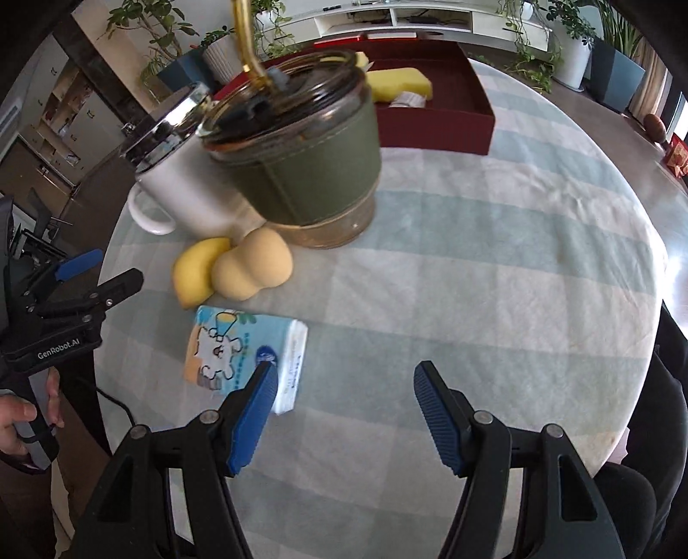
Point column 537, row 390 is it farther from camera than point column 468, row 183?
nope
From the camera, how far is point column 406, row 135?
183 millimetres
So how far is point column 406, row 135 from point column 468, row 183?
65 millimetres
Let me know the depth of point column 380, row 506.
115 millimetres
